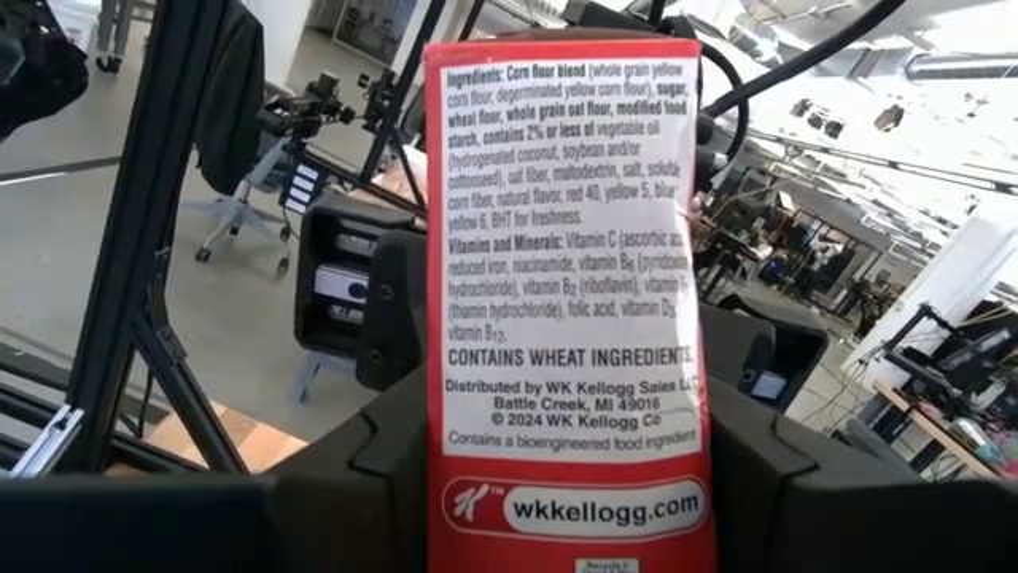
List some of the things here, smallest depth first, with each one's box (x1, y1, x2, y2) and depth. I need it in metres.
1. black metal frame: [59, 0, 243, 471]; 0.451 m
2. black metal frame: [0, 385, 205, 473]; 0.559 m
3. wooden desk: [146, 403, 307, 473]; 0.676 m
4. black jacket: [194, 2, 264, 196]; 2.205 m
5. gray office chair: [181, 83, 293, 279]; 2.710 m
6. wooden desk: [873, 380, 1005, 479]; 2.950 m

